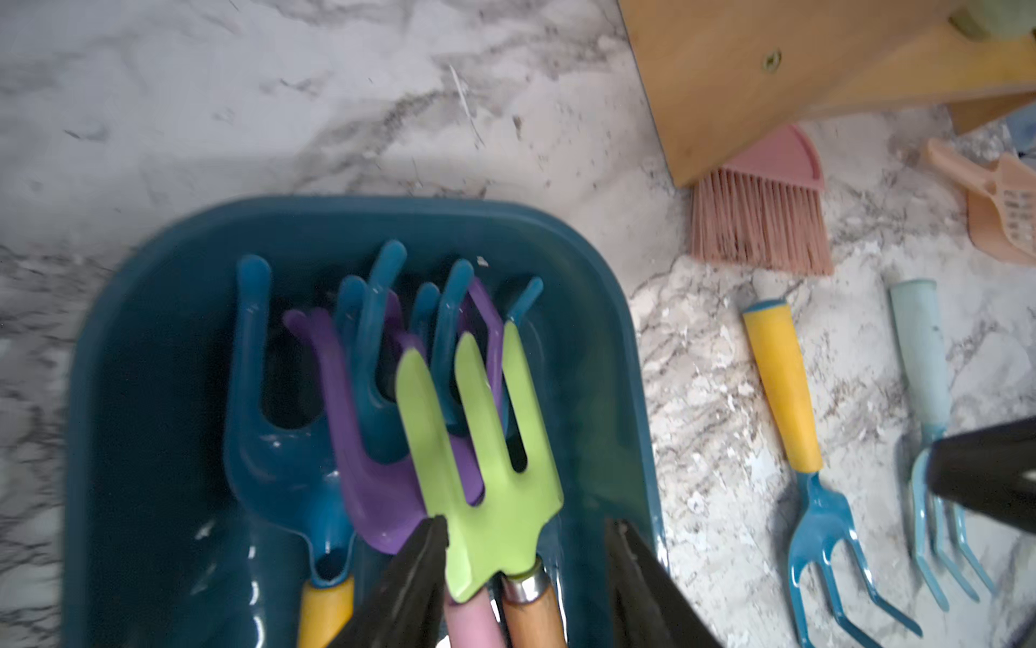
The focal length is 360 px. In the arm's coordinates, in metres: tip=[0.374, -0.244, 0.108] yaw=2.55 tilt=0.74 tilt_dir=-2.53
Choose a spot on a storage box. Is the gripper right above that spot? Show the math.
Storage box: at (167, 336)
Going straight down, the gripper lands at: (478, 491)
Gap right in the image ≈ -0.102 m
Gap up in the image ≈ 0.052 m
Image right, in the arm's axes = (cos(yaw), sin(yaw)) = (cos(2.55), sin(2.55)) = (-0.830, 0.558)
Image up, in the arm's axes = (-sin(yaw), cos(yaw)) = (-0.558, -0.830)
Move = gap right × image right + gap up × image up = -0.102 × (-0.830, 0.558) + 0.052 × (-0.558, -0.830) = (0.056, -0.100) m
New position = tip + move = (0.374, -0.244) + (0.056, -0.100) = (0.430, -0.344) m
Distance to move = √(0.056² + (-0.100)²) = 0.115 m
Lined up (within 0.02 m)? 0.115 ≥ 0.02, so no
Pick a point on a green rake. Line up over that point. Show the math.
Green rake: at (482, 446)
Going straight down, the gripper lands at: (478, 491)
Gap right in the image ≈ 0.001 m
Gap up in the image ≈ 0.016 m
Image right, in the arm's axes = (cos(yaw), sin(yaw)) = (cos(2.55), sin(2.55)) = (-0.830, 0.558)
Image up, in the arm's axes = (-sin(yaw), cos(yaw)) = (-0.558, -0.830)
Move = gap right × image right + gap up × image up = 0.001 × (-0.830, 0.558) + 0.016 × (-0.558, -0.830) = (-0.010, -0.013) m
New position = tip + move = (0.374, -0.244) + (-0.010, -0.013) = (0.364, -0.257) m
Distance to move = √((-0.010)² + (-0.013)²) = 0.016 m
Lined up already (within 0.02 m)? 0.016 < 0.02, so yes
